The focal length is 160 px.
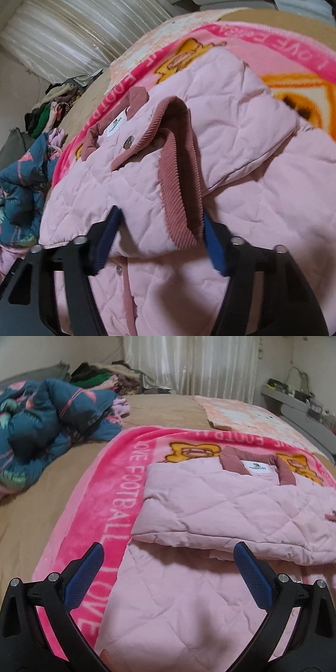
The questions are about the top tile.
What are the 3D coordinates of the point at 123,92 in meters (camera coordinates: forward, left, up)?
(0.456, 0.143, 0.247)

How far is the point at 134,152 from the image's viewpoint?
14.0 centimetres

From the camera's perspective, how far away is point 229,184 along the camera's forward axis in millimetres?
135

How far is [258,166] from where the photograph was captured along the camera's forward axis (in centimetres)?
12.6

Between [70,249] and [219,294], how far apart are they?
0.373 feet

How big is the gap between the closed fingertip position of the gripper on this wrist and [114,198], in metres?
0.042

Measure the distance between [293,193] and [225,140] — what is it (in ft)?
0.246

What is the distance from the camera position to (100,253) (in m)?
0.069

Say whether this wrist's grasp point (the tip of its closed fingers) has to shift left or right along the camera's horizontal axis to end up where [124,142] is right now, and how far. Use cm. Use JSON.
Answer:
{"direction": "left", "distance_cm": 4.2}

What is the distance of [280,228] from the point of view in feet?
0.295

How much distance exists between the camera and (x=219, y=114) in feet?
0.480

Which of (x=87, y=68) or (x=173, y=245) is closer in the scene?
(x=173, y=245)

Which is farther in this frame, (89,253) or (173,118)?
(173,118)

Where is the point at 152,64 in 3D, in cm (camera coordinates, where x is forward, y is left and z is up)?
(41.3, 4.5, 32.0)

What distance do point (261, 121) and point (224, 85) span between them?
0.062 m

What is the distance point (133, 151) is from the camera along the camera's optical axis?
14.0 cm

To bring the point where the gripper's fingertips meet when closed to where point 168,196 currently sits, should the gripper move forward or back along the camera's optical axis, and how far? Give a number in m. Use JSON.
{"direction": "back", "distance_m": 0.031}

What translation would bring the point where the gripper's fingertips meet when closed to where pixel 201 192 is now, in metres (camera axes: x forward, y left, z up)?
(0.006, -0.036, 0.017)

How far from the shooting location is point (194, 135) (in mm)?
155

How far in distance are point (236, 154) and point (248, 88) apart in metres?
0.079

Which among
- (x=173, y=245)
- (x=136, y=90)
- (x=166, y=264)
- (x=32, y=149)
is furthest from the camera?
(x=32, y=149)

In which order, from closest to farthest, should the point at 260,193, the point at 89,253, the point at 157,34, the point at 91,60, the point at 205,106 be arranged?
the point at 89,253
the point at 260,193
the point at 205,106
the point at 157,34
the point at 91,60

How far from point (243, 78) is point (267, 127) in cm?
6.9

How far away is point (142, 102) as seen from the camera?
0.942 feet

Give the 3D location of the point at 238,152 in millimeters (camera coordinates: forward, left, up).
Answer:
(124, -60, 13)

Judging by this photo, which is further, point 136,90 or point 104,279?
point 136,90

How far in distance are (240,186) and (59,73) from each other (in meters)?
2.817
